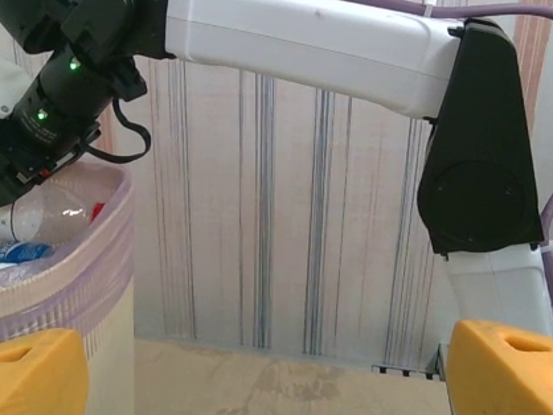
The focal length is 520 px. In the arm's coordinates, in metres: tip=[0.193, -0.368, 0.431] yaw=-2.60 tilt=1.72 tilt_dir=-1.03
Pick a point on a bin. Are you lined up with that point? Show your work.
Bin: at (91, 280)
Spot straight below the gripper: below the picture
Offset right in the picture ≈ -0.125 m
Offset up in the picture ≈ 0.252 m
Picture right, in the arm's axes = (cos(yaw), sin(yaw)) = (cos(-2.60), sin(-2.60)) = (-0.857, -0.516)
Picture up, in the arm's axes = (-sin(yaw), cos(yaw)) = (0.516, -0.857)
Move = offset right × picture right + offset up × picture up = -0.125 × (-0.857, -0.516) + 0.252 × (0.516, -0.857) = (0.237, -0.151) m
New position = tip + move = (0.193, -0.368) + (0.237, -0.151) = (0.430, -0.519) m
Distance to move = √(0.237² + (-0.151)²) = 0.281 m
Lined up (within 0.02 m)? 0.281 ≥ 0.02, so no
